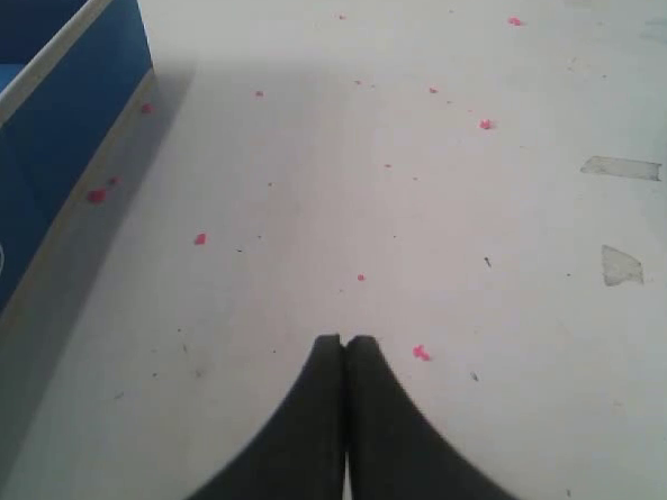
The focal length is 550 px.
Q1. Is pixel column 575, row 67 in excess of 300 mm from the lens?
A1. yes

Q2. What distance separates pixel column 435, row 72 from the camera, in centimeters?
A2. 45.8 cm

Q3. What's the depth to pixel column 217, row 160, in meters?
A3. 0.373 m

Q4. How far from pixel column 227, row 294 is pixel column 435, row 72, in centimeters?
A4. 27.7 cm

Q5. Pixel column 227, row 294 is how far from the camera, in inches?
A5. 11.6 in

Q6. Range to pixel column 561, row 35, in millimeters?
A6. 506 mm

